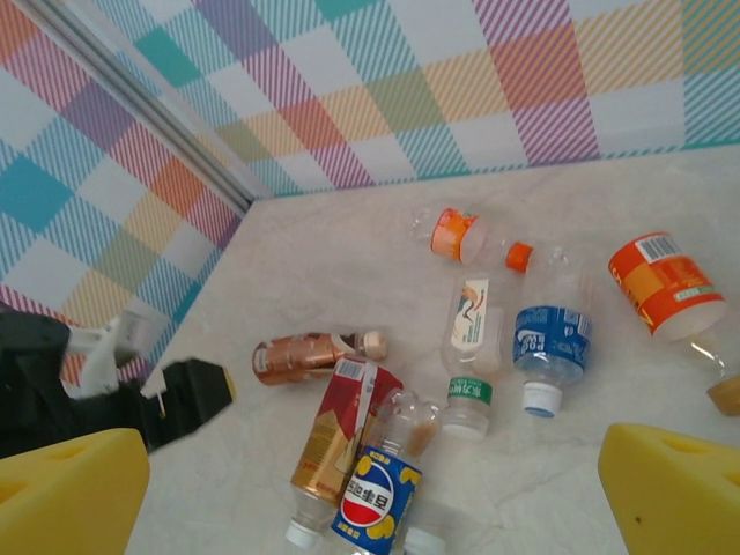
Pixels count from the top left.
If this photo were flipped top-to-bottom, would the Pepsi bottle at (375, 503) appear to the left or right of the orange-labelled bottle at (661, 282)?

left

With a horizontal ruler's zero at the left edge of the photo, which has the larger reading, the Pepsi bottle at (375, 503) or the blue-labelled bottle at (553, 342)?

the blue-labelled bottle

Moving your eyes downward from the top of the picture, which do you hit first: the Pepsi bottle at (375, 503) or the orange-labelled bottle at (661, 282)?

the orange-labelled bottle

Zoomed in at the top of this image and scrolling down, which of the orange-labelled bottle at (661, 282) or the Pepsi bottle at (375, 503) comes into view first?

the orange-labelled bottle

